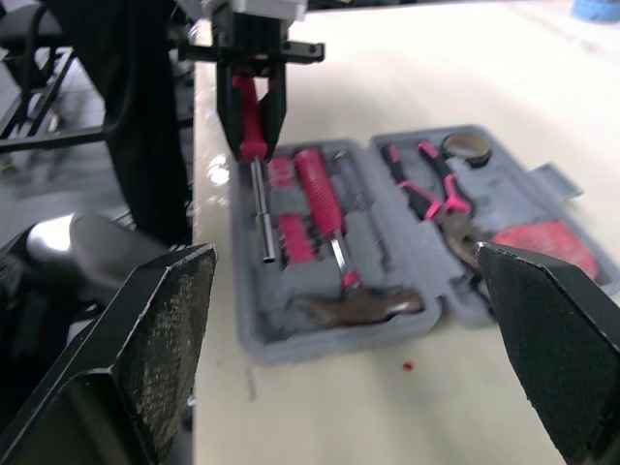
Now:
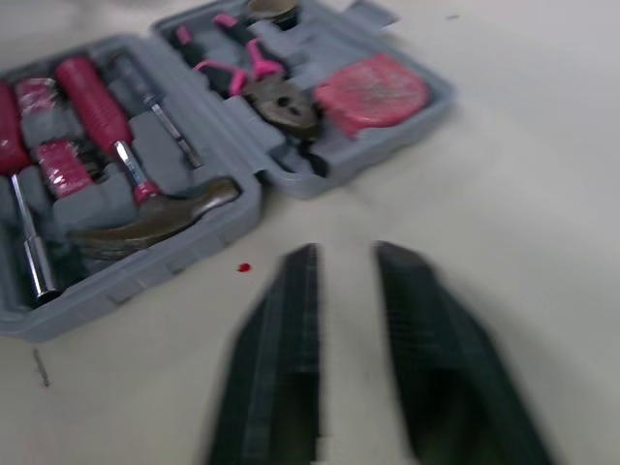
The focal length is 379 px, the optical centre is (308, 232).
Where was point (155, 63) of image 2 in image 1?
[370, 172]
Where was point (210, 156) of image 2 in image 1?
[402, 266]
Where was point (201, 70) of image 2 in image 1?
[404, 188]
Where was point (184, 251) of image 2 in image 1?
[374, 339]
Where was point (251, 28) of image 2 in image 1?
[448, 162]
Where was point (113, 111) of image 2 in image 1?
[334, 204]
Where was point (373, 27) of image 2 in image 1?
[557, 194]
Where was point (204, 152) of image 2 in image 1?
[398, 261]
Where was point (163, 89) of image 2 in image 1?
[373, 196]
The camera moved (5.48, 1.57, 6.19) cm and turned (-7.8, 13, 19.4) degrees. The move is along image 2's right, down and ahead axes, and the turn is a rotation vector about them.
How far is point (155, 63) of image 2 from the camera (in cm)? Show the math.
Same point in image 1: (370, 172)
Lens distortion: small
Without the rotation = (370, 172) rotated by (7.8, -13, -19.4) degrees = (253, 116)
Parallax in x = 253 − 155 = 98 px
Pixels from centre = 253 − 308 = -55 px
Depth = (focal length × move right − pixels from centre × move ahead) ÷ parallax = (379 × 5.48 − (-55) × 6.19) ÷ 98 = (2076.92 − (-340.45)) ÷ 98 = 2417.37 ÷ 98 = 24.7 cm
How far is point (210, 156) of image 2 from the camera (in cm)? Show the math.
Same point in image 1: (402, 266)
Lens distortion: small
Without the rotation = (402, 266) rotated by (7.8, -13, -19.4) degrees = (313, 197)
Parallax in x = 313 − 210 = 103 px
Pixels from centre = 313 − 308 = 5 px
Depth = (focal length × move right − pixels from centre × move ahead) ÷ parallax = (379 × 5.48 − 5 × 6.19) ÷ 103 = (2076.92 − 30.95) ÷ 103 = 2045.97 ÷ 103 = 19.9 cm
